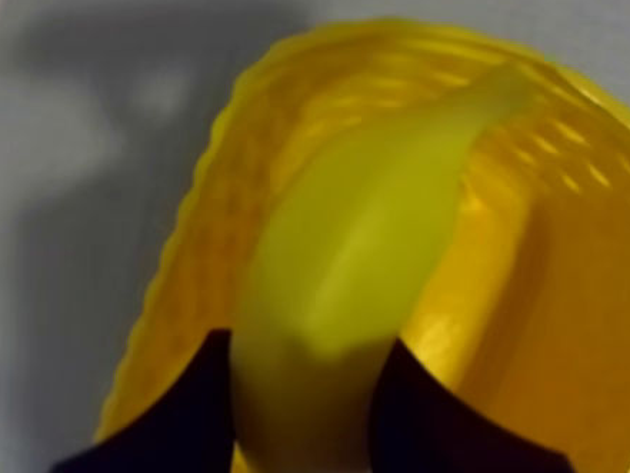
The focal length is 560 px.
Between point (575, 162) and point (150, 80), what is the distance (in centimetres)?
21.7

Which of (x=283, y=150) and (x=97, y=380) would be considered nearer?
(x=283, y=150)

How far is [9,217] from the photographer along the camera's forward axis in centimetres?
28.6

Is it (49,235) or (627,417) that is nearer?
(627,417)

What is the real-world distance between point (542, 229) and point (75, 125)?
0.836 ft

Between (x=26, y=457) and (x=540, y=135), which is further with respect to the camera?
(x=26, y=457)

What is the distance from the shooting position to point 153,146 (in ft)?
0.922

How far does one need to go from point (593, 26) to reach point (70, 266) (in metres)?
0.323

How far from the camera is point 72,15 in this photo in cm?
28.3

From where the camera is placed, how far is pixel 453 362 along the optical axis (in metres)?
0.269

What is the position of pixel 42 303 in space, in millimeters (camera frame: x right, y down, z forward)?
(-155, 38, 286)

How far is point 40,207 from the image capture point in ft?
0.935

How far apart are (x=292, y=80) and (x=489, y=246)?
14.5 centimetres

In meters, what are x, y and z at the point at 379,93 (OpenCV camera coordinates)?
(0.027, -0.058, 0.221)

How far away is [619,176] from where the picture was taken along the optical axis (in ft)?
0.666

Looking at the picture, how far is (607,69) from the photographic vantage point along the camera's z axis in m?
0.267

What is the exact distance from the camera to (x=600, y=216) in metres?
0.224

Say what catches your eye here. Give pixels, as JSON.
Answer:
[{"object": "banana", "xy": [363, 242]}]
